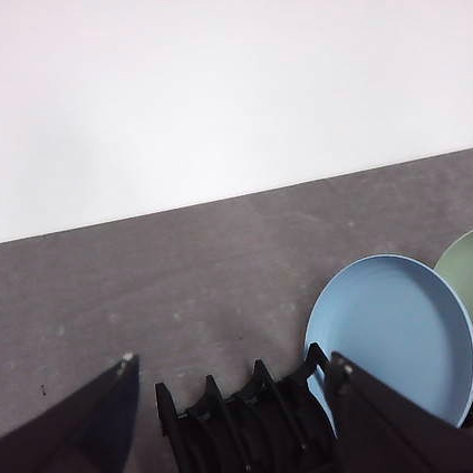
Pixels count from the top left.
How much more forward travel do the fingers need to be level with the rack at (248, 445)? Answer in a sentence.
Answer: Counting only the direction the gripper points, the rack at (248, 445) is ahead of the jaw tips by 30.4 cm.
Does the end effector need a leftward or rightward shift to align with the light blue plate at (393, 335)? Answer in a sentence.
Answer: To reach the light blue plate at (393, 335), the hand has to go right.
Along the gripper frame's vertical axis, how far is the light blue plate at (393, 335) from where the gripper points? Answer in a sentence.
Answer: The TCP, moving up or down in the tool frame to center on the light blue plate at (393, 335), needs to go 17.3 cm down.
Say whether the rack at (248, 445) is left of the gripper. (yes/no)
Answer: No.
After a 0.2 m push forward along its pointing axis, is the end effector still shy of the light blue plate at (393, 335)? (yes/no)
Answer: Yes.
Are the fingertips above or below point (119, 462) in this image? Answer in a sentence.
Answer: In the image, the fingertips are above point (119, 462).
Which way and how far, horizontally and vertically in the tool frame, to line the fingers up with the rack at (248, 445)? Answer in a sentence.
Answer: Aligning the claw with the rack at (248, 445) in the gripper's own frame takes 1.4 cm right and 27.6 cm down.
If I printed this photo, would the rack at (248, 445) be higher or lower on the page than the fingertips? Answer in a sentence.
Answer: The rack at (248, 445) is lower in the photo.
